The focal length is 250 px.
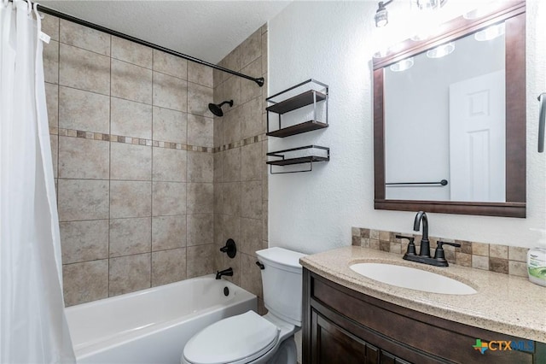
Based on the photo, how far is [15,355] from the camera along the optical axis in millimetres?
1068

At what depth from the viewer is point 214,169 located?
2578 mm

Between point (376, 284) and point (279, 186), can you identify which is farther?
point (279, 186)

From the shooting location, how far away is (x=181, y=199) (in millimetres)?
2365

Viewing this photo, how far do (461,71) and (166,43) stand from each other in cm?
221

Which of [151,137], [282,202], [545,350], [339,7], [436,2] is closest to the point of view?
[545,350]

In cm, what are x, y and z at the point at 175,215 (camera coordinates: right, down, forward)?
(-90, 31, 232)

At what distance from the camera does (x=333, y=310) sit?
920 millimetres

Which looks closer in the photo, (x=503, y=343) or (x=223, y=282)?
(x=503, y=343)

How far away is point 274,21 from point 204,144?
1255mm

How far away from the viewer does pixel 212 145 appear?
2.59 m

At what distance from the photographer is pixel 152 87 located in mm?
2223

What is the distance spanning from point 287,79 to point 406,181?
3.58 ft

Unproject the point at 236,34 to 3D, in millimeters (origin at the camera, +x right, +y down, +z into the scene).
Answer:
(-302, -1226, 2107)

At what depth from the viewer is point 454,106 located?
104cm

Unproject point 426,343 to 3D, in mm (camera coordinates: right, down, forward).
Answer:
(398, 418, 654)

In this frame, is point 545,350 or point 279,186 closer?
point 545,350

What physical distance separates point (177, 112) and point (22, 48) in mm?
1232

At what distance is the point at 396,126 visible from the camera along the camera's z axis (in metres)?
1.21

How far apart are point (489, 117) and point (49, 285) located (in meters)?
2.01

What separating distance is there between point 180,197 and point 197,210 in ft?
0.69

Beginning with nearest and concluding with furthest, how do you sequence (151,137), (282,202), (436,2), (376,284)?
1. (376,284)
2. (436,2)
3. (282,202)
4. (151,137)

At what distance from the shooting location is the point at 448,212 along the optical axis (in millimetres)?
1023
